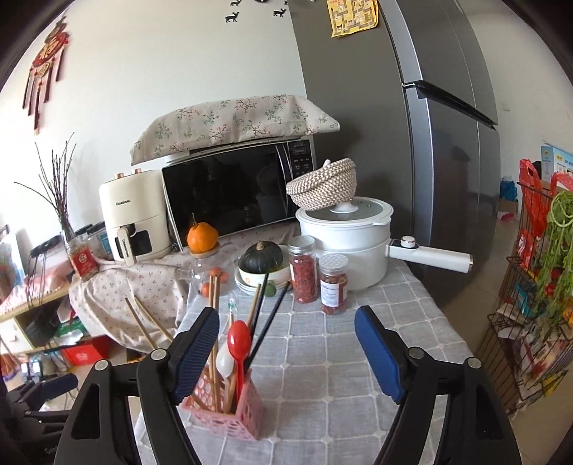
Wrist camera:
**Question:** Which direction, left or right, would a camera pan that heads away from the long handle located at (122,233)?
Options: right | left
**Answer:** right

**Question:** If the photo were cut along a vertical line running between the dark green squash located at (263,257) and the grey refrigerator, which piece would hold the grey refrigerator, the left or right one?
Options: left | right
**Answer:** right

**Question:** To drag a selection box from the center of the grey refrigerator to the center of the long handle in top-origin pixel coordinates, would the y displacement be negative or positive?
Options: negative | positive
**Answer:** positive

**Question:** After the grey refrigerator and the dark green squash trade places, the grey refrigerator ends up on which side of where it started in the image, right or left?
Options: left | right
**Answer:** left

